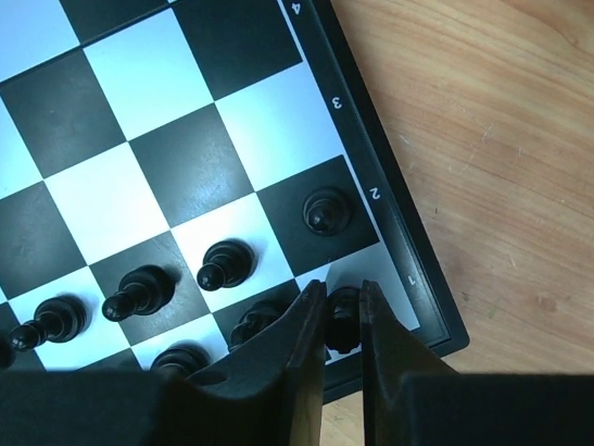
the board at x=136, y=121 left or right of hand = Left.
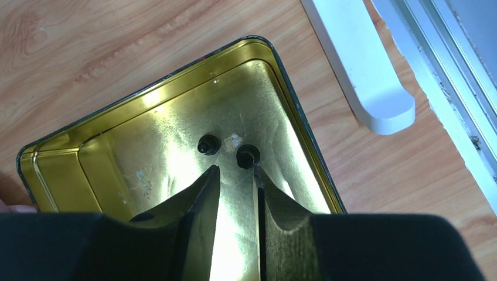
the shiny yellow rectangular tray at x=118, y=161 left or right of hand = Left.
